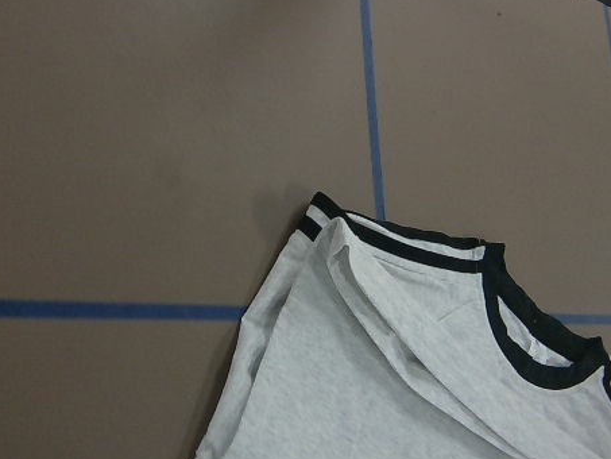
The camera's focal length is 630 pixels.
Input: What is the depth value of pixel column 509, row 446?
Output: about 53.2 cm
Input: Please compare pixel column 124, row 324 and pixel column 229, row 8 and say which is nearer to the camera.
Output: pixel column 124, row 324
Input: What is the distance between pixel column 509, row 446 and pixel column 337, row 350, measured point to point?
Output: about 18.3 cm
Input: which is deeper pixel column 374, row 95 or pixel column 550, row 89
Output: pixel column 550, row 89
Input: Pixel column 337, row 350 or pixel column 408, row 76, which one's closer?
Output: pixel column 337, row 350
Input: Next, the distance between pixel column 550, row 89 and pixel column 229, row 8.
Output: about 41.2 cm
